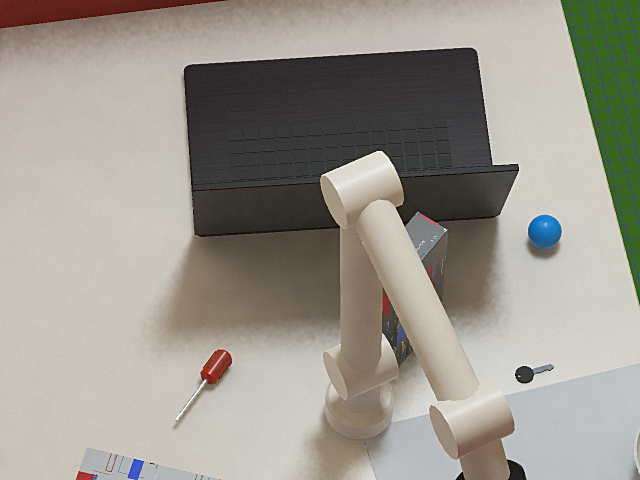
As far as I can tell, the laptop at (335, 131) is 10.8 feet from the camera.
From the laptop at (335, 131) to the key at (530, 373) it is 1.3 feet.
The ball at (544, 231) has a depth from the camera of 10.5 feet.
The key at (530, 373) is at a depth of 10.3 feet.
A straight line from the ball at (544, 231) to the screwdriver at (210, 374) would be 1.4 feet long.
In this image, the depth of the screwdriver at (210, 374) is roughly 10.2 feet.
In camera coordinates, the point at (294, 266) has a depth of 10.5 feet.
